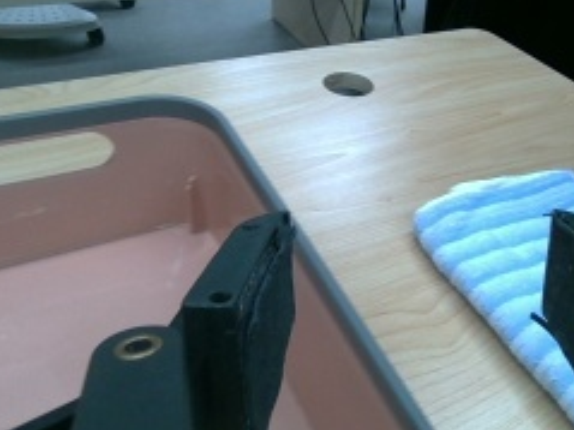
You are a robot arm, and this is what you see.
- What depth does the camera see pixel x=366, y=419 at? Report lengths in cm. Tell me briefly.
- 18cm from the camera.
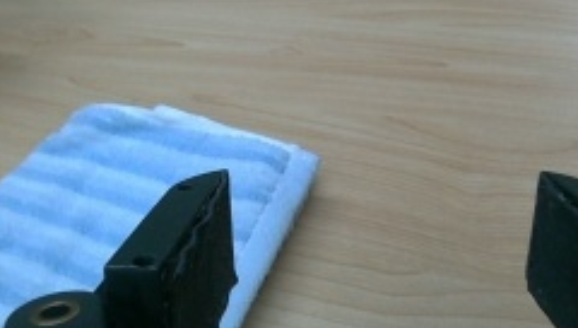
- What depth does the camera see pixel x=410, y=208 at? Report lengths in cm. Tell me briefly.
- 23cm from the camera.
